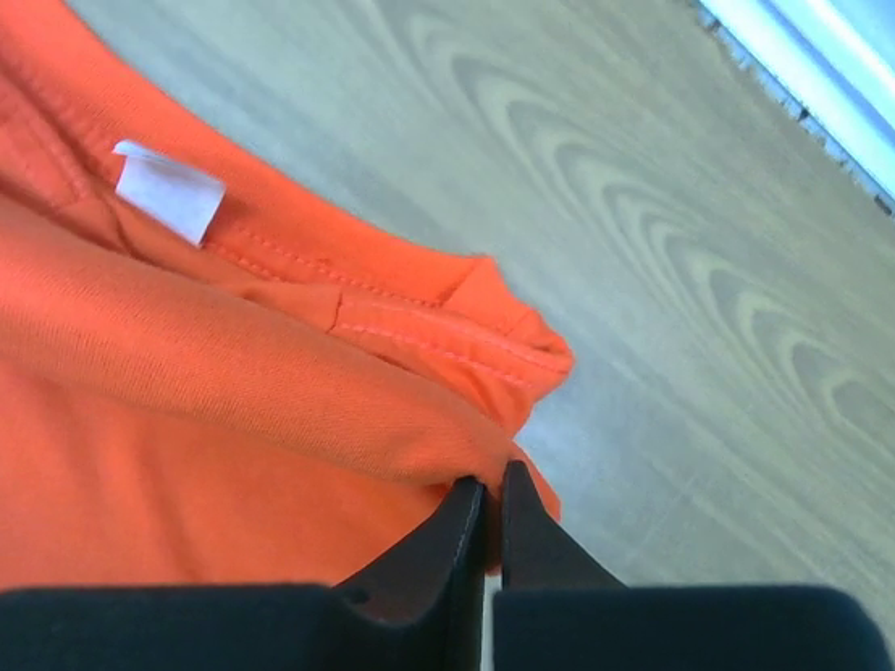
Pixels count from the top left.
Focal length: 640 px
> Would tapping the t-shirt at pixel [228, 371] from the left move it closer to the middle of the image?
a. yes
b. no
a
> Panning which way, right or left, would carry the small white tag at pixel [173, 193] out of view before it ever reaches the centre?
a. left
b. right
b
